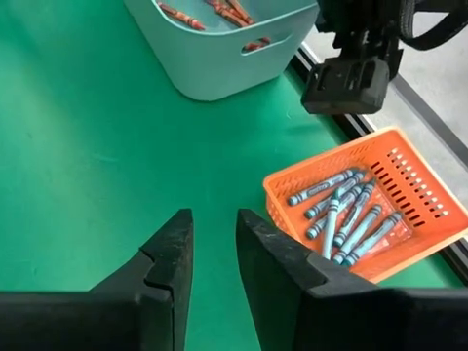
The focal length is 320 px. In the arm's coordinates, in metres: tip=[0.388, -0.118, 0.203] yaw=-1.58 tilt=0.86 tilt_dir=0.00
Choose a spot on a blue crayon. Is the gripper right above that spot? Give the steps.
Blue crayon: pixel (393, 219)
Going straight down, the gripper lands at: (202, 301)
Error right in the picture ≈ 0.190 m
Error up in the picture ≈ 0.076 m
Picture right, in the arm's axes = (cos(yaw), sin(yaw)) = (cos(-1.58), sin(-1.58)) = (-0.009, -1.000)
Picture up, in the arm's axes = (-sin(yaw), cos(yaw)) = (1.000, -0.009)
Move = error right × picture right + error up × picture up = 0.190 × (-0.009, -1.000) + 0.076 × (1.000, -0.009) = (0.074, -0.191) m
Target = tip + move = (0.388, -0.118) + (0.074, -0.191) = (0.462, -0.309) m
Distance to move = √(0.074² + (-0.191)²) = 0.205 m
Lined up (within 0.02 m)? 0.205 ≥ 0.02, so no
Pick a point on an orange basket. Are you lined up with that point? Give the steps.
Orange basket: pixel (410, 191)
Going straight down, the gripper lands at: (202, 301)
Error right in the picture ≈ 0.204 m
Error up in the picture ≈ 0.098 m
Picture right, in the arm's axes = (cos(yaw), sin(yaw)) = (cos(-1.58), sin(-1.58)) = (-0.009, -1.000)
Picture up, in the arm's axes = (-sin(yaw), cos(yaw)) = (1.000, -0.009)
Move = error right × picture right + error up × picture up = 0.204 × (-0.009, -1.000) + 0.098 × (1.000, -0.009) = (0.096, -0.205) m
Target = tip + move = (0.388, -0.118) + (0.096, -0.205) = (0.484, -0.323) m
Distance to move = √(0.096² + (-0.205)²) = 0.226 m
Lined up (within 0.02 m)? 0.226 ≥ 0.02, so no
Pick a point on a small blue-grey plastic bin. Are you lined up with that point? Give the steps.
Small blue-grey plastic bin: pixel (211, 69)
Going straight down, the gripper lands at: (202, 301)
Error right in the picture ≈ 0.008 m
Error up in the picture ≈ 0.206 m
Picture right, in the arm's axes = (cos(yaw), sin(yaw)) = (cos(-1.58), sin(-1.58)) = (-0.009, -1.000)
Picture up, in the arm's axes = (-sin(yaw), cos(yaw)) = (1.000, -0.009)
Move = error right × picture right + error up × picture up = 0.008 × (-0.009, -1.000) + 0.206 × (1.000, -0.009) = (0.206, -0.010) m
Target = tip + move = (0.388, -0.118) + (0.206, -0.010) = (0.594, -0.128) m
Distance to move = √(0.206² + (-0.010)²) = 0.206 m
Lined up (within 0.02 m)? 0.206 ≥ 0.02, so no
